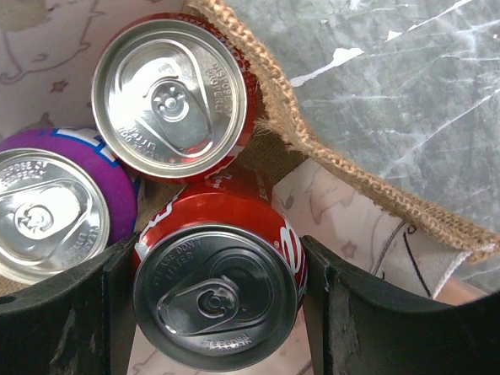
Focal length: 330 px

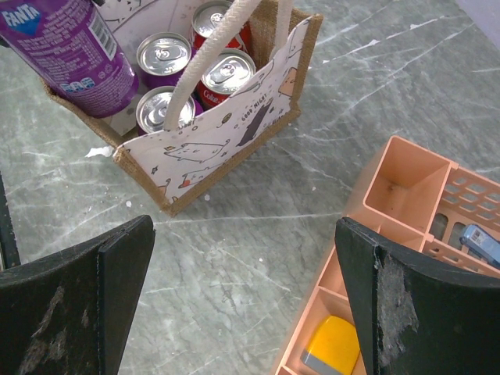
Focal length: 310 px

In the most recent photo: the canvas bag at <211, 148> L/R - Left
